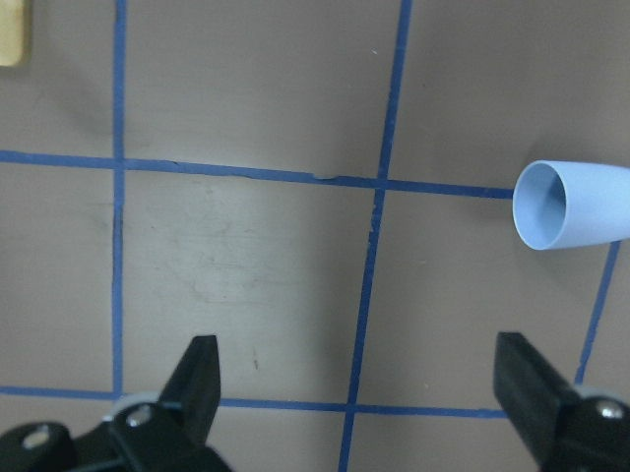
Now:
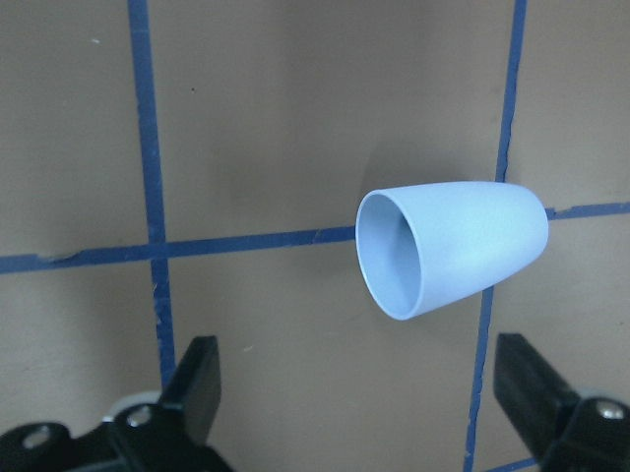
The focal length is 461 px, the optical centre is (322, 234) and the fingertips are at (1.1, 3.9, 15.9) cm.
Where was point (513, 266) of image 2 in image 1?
out of view
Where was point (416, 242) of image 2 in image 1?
[566, 197]
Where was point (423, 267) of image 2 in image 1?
[567, 215]
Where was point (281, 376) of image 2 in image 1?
[440, 287]
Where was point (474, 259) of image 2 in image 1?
[611, 217]
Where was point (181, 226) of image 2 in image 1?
[398, 170]
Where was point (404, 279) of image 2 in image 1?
[547, 225]
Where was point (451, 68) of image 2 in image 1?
[604, 84]
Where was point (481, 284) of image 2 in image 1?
[612, 236]
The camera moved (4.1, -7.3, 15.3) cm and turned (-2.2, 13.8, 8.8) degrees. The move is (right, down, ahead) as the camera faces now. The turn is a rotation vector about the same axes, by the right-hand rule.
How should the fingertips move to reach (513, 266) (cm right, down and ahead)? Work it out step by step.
In image 1: out of view, so can't triangulate
Estimated depth ≈ 27.9 cm
Right of the camera = (x − centre x) × depth ÷ focal length = (513 − 322) × 27.9 ÷ 461 = 11.6 cm
Down from the camera = (y − centre y) × depth ÷ focal length = (266 − 234) × 27.9 ÷ 461 = 1.9 cm
Offset = (right, down, depth) − fingertips = (11.6, 1.9, 27.9) − (1.1, 3.9, 15.9) = (10.5, -2.0, 12.0) cm
Would closing now pinch that exact spot? no
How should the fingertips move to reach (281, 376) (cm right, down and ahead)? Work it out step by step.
In image 1: (440, 287)
Lens distortion: small
Corrected for the turn = (440, 287) rotated by (2.2, -13.8, -8.8) degrees = (332, 258)
Disparity in y = 258 − 376 = -118 px
Pixels from centre = 258 − 234 = 24 px
Depth = (focal length × move down − pixels from centre × move ahead) ÷ disparity = (461 × (-7.3) − 24 × 15.3) ÷ (-118) = (-3365.3 − 367.2) ÷ (-118) = -3732.5 ÷ (-118) = 31.6 cm
Right of the camera = (x − centre x) × depth ÷ focal length = (281 − 322) × 31.6 ÷ 461 = -2.8 cm
Down from the camera = (y − centre y) × depth ÷ focal length = (376 − 234) × 31.6 ÷ 461 = 9.7 cm
Offset = (right, down, depth) − fingertips = (-2.8, 9.7, 31.6) − (1.1, 3.9, 15.9) = (-3.9, 5.8, 15.7) cm
Would closing now pinch that exact spot? no
